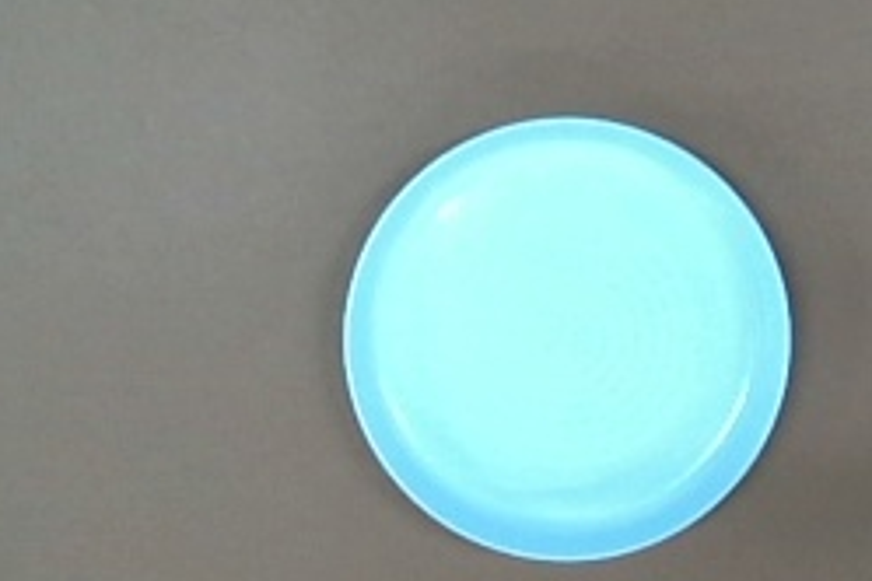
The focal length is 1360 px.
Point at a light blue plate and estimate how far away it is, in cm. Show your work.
Position in the image: (572, 320)
Endpoints: (344, 339), (789, 339)
Apparent size = 789 − 344 = 445 px
True size ≈ 18.5 cm
Distance from the camera = focal length × true size / apparent size = 1360 × 18.5 / 445 = 56.5 cm
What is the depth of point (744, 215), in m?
0.559
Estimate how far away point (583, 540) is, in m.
0.580
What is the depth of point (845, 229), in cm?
57.9
